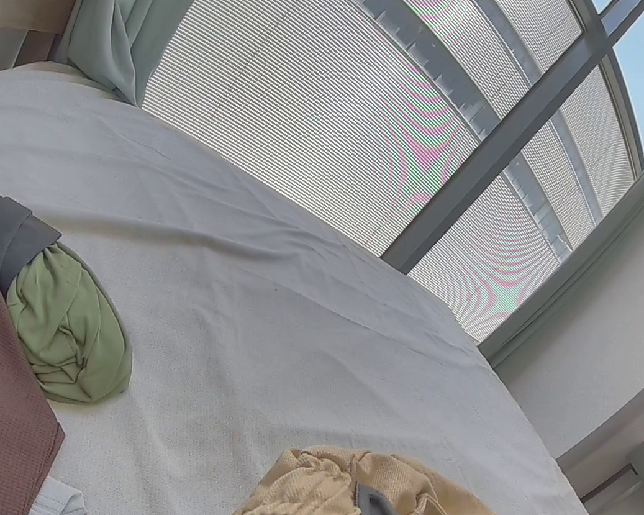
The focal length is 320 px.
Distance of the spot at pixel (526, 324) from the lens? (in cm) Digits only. 176.2
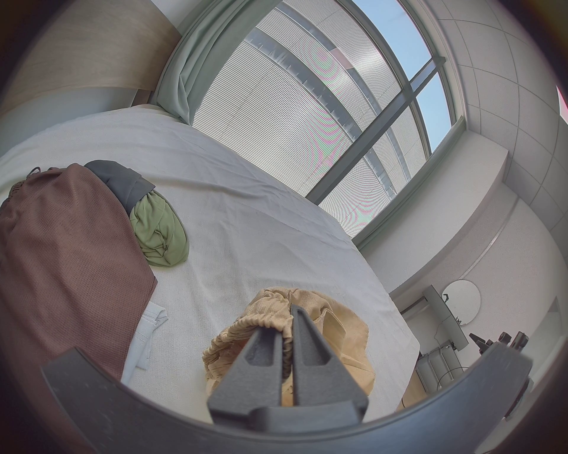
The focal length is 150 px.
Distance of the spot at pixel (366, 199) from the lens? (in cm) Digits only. 168.8
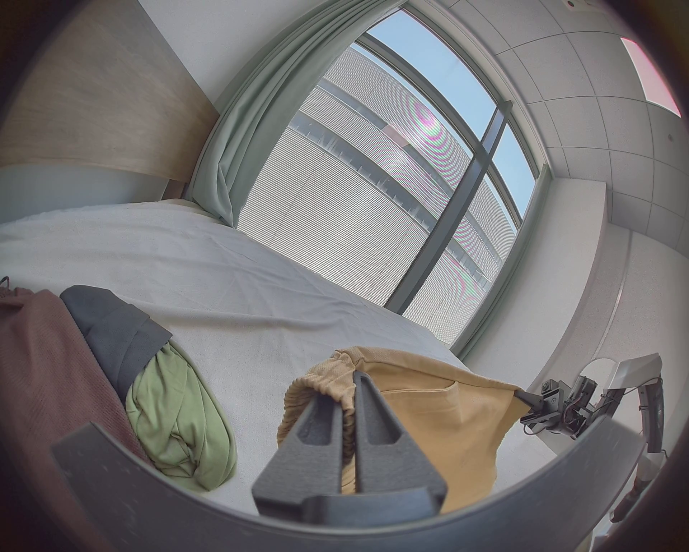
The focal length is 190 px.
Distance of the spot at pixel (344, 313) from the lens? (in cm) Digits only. 71.5
